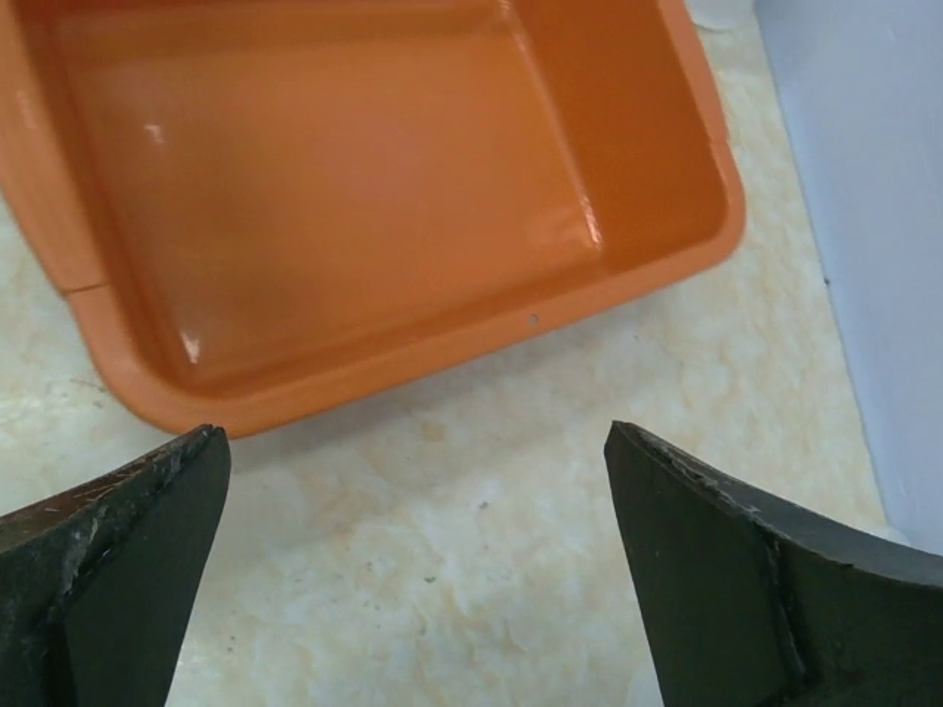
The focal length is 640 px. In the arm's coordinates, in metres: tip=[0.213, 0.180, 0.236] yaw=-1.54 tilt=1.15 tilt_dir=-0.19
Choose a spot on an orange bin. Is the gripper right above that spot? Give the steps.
Orange bin: at (335, 187)
Spot straight below the gripper: (241, 479)
Offset right in the image ≈ 0.043 m
Offset up in the image ≈ 0.179 m
Image right, in the arm's axes = (cos(yaw), sin(yaw)) = (cos(-1.54), sin(-1.54)) = (0.031, -1.000)
Image up, in the arm's axes = (-sin(yaw), cos(yaw)) = (1.000, 0.031)
Move = offset right × image right + offset up × image up = 0.043 × (0.031, -1.000) + 0.179 × (1.000, 0.031) = (0.180, -0.037) m
Goal = tip + move = (0.213, 0.180) + (0.180, -0.037) = (0.393, 0.143) m
Distance to move = √(0.180² + (-0.037)²) = 0.184 m
Lined up (within 0.02 m)? 0.184 ≥ 0.02, so no
